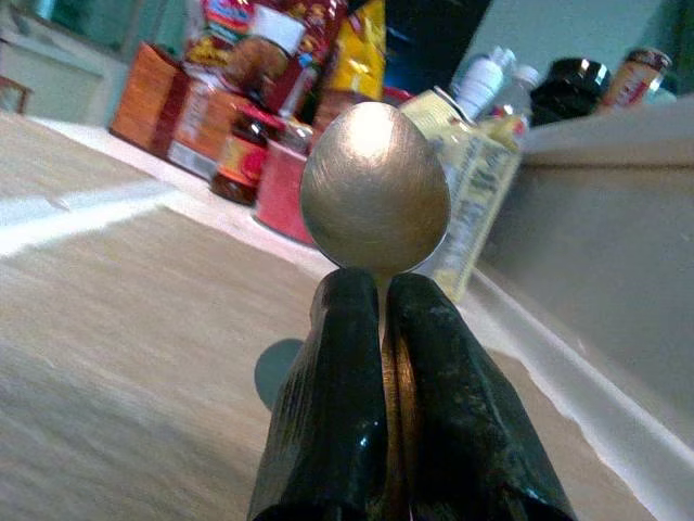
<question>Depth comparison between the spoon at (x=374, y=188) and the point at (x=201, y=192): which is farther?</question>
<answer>the point at (x=201, y=192)</answer>
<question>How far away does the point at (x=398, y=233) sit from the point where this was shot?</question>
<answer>12.1 cm</answer>
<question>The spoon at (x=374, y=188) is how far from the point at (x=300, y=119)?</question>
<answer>49.2 cm</answer>
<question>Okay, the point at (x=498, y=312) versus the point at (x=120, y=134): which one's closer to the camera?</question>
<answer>the point at (x=498, y=312)</answer>
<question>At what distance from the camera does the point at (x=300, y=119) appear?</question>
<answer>58.2 cm</answer>
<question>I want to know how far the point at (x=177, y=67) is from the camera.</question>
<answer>54.5 cm</answer>
